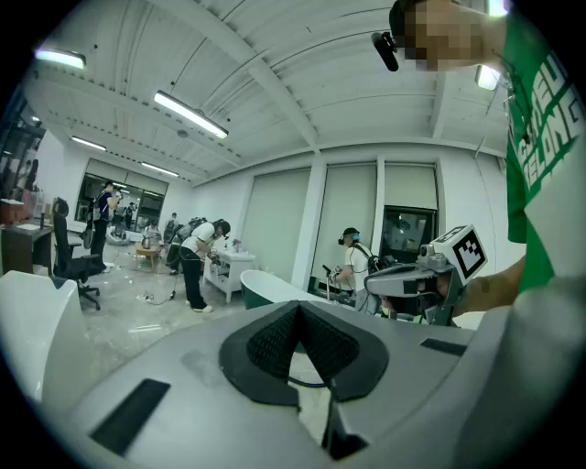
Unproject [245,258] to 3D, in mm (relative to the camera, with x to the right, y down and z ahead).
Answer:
(-842, 422, 2260)

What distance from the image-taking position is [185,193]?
4.277 m

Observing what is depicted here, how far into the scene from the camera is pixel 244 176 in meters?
3.043

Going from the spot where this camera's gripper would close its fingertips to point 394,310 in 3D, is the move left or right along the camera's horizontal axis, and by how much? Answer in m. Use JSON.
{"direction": "right", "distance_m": 0.156}

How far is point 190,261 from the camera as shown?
58.24 inches

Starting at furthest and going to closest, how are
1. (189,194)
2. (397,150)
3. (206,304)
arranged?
(189,194) > (206,304) > (397,150)

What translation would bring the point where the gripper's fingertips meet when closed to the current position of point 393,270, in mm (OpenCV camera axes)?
(161, 10, 97)

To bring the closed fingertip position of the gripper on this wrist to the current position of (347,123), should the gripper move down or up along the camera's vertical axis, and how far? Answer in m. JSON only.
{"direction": "up", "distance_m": 1.553}

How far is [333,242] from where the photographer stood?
193.7cm

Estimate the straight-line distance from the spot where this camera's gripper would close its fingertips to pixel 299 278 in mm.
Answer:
1927

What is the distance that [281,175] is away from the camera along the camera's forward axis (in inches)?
102.90

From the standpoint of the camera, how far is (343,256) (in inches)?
72.01

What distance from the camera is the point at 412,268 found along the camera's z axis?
0.191 m

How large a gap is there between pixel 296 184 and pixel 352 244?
146.1 centimetres

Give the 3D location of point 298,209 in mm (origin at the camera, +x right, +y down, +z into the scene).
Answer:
(59, -412, 2278)

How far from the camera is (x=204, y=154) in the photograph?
275.2cm

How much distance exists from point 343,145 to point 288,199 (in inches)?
49.29

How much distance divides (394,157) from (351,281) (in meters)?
1.785

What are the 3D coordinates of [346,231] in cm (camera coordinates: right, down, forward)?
(61.3, -3.3, 160.4)

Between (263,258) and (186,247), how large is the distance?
4.364ft

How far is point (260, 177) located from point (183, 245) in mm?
2149

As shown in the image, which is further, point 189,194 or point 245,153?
point 189,194

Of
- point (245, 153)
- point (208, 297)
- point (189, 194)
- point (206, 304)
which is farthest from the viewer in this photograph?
point (189, 194)

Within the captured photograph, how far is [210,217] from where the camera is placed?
3.594m

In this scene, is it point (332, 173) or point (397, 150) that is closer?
point (397, 150)

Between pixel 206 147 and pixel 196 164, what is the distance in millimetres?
1686
